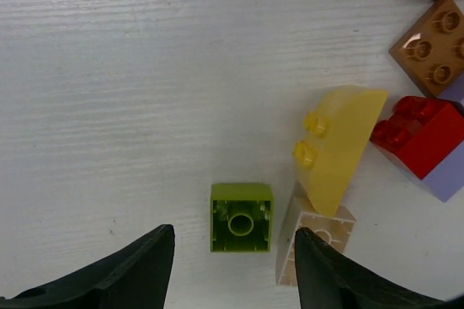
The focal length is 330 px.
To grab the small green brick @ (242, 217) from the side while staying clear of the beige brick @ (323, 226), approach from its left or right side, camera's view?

left

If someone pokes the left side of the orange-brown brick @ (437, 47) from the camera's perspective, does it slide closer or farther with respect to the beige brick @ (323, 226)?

farther

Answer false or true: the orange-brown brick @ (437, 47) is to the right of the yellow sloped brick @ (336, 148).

true

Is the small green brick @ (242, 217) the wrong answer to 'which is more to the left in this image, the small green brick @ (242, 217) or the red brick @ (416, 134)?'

no

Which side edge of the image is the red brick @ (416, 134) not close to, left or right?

left

